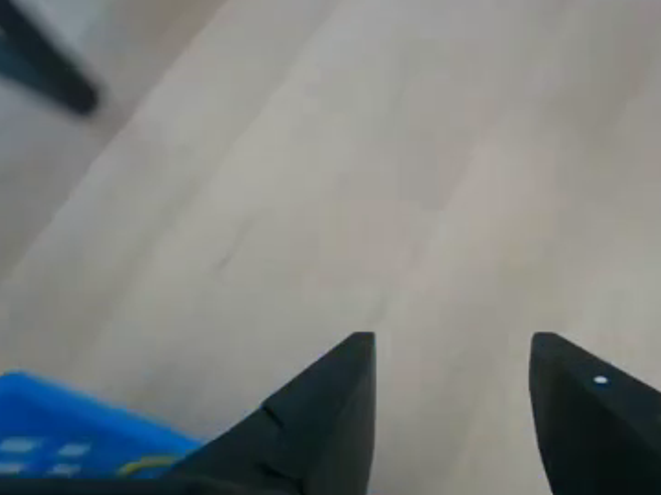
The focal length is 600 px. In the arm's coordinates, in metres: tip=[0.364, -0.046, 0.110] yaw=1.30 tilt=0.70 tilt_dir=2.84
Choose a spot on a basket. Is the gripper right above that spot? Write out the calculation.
Basket: pixel (37, 431)
Where the gripper would land: (417, 418)
Offset right in the picture ≈ -0.119 m
Offset up in the picture ≈ -0.007 m
Picture right, in the arm's axes = (cos(yaw), sin(yaw)) = (cos(1.30), sin(1.30)) = (0.267, 0.964)
Picture up, in the arm's axes = (-sin(yaw), cos(yaw)) = (-0.964, 0.267)
Move = offset right × picture right + offset up × picture up = -0.119 × (0.267, 0.964) + (-0.007) × (-0.964, 0.267) = (-0.025, -0.117) m
Goal = tip + move = (0.364, -0.046) + (-0.025, -0.117) = (0.339, -0.163) m
Length of the move = √((-0.025)² + (-0.117)²) = 0.120 m
Lined up (within 0.02 m)? 0.120 ≥ 0.02, so no
